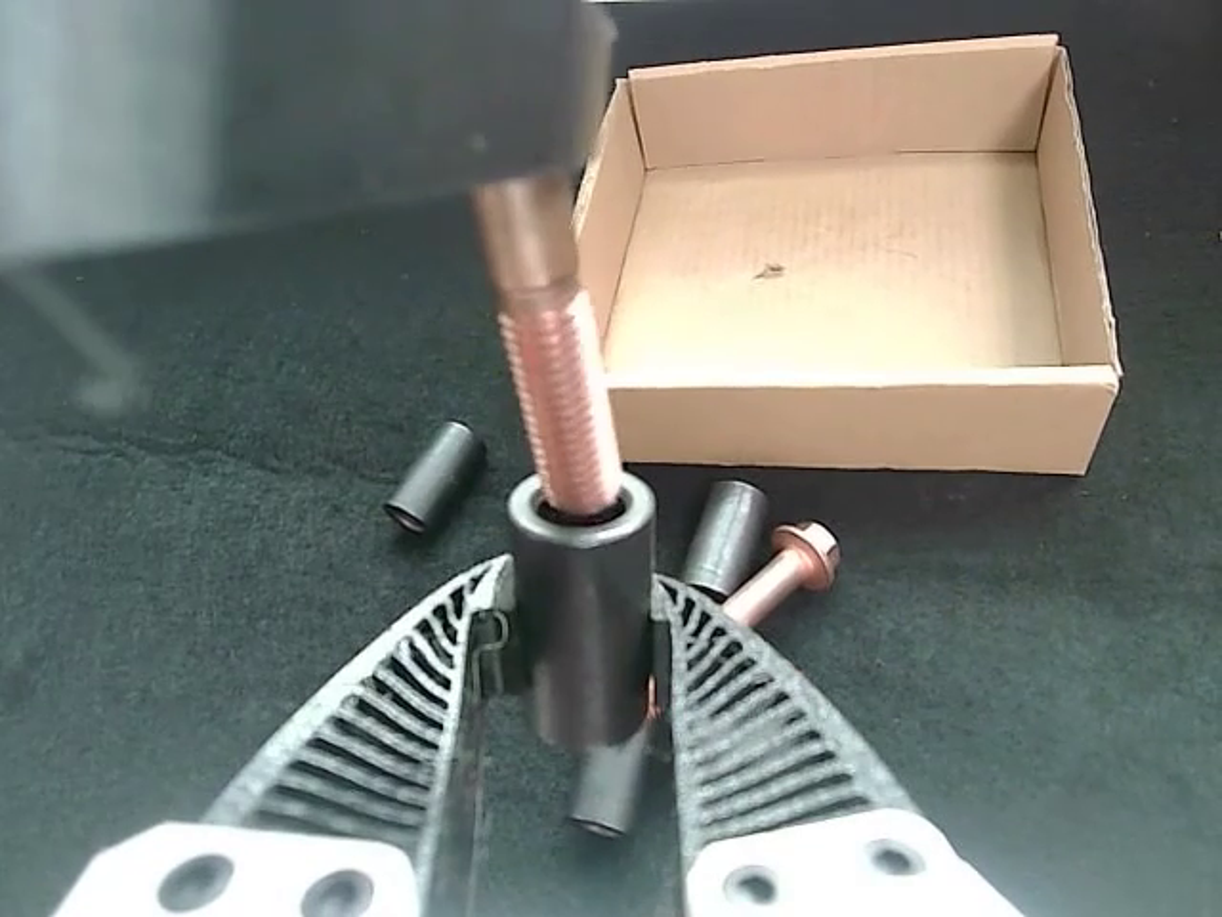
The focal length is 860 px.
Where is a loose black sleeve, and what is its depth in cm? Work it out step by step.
Pixel: (432, 480)
Opposite edges: (404, 530), (473, 432)
Apparent span = √((473 − 404)² + (530 − 432)²) = 120 px
Physical span ≈ 4.1 cm
Distance = focal length × physical span / apparent span = 860 × 4.1 / 120 = 29.4 cm
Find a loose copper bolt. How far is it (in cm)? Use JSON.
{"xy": [789, 564], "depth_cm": 24.8}
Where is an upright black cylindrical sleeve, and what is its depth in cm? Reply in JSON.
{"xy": [583, 639], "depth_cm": 11.6}
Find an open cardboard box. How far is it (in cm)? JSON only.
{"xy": [860, 425], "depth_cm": 25.8}
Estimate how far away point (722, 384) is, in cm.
25.9
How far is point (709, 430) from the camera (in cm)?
27.6
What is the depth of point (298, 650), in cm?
28.3
